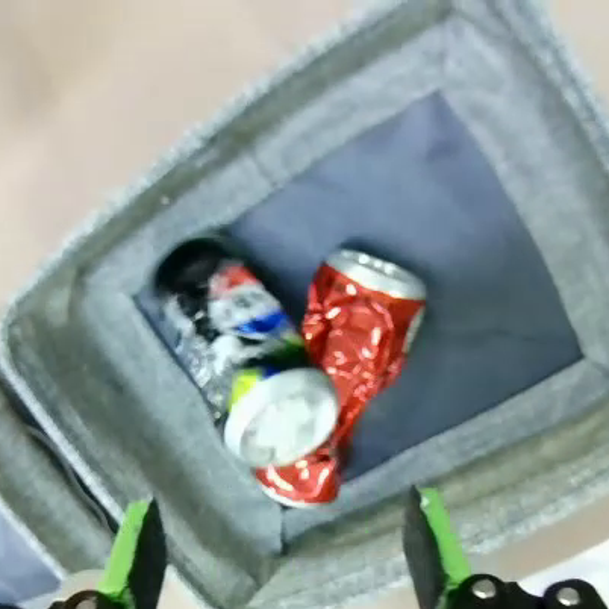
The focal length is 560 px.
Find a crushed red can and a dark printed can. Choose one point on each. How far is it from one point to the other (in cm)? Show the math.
Crushed red can: pixel (365, 306), depth ≈ 24.3 cm
Dark printed can: pixel (231, 334), depth ≈ 25.4 cm
Difference across the image ≈ 6.1 cm
Depth difference = 25.4 - 24.3 = 1.1 cm
Total distance = √(difference across the image² + depth difference²) = √(6.1² + 1.1²) = 6.2 cm
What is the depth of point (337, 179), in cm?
26.7
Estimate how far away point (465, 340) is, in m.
0.282
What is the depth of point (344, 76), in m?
0.235
